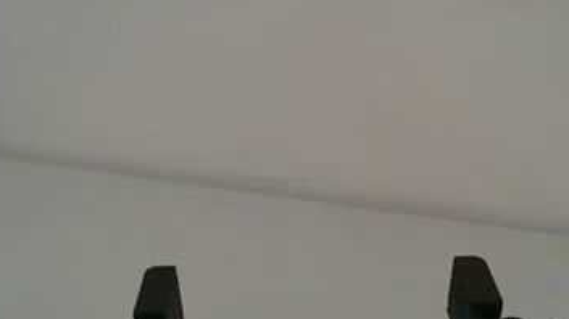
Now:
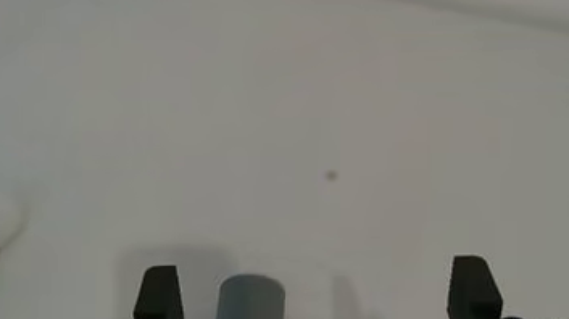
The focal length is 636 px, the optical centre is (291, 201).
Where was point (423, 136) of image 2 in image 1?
[310, 307]
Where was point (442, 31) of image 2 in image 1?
[333, 225]
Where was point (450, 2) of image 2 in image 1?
[341, 203]
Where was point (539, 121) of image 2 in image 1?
[414, 292]
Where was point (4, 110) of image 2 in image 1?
out of view
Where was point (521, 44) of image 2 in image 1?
[400, 233]
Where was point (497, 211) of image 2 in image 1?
out of view
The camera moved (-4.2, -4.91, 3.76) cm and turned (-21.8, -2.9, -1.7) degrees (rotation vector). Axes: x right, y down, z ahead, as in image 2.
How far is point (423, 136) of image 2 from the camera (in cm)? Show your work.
Same point in image 1: (310, 307)
Lens distortion: small
With the camera's turn undone = (310, 307) rotated by (21.8, 2.9, 1.7) degrees = (343, 63)
Shift in x = 343 - 423 = -80 px
Pixels from centre = 343 - 291 = 52 px
Depth = (focal length * move right - pixels from centre * move ahead) / shift = (636 * (-4.2) - 52 * 3.76) / (-80) = (-2671.2 - 195.52) / (-80) = -2866.72 / (-80) = 35.8 cm
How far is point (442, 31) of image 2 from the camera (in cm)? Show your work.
Same point in image 1: (333, 225)
Lens distortion: small
With the camera's turn undone = (333, 225) rotated by (21.8, 2.9, 1.7) degrees = (372, -25)
Shift in x = 372 - 442 = -70 px
Pixels from centre = 372 - 291 = 81 px
Depth = (focal length * move right - pixels from centre * move ahead) / shift = (636 * (-4.2) - 81 * 3.76) / (-70) = (-2671.2 - 304.56) / (-70) = -2975.76 / (-70) = 42.5 cm
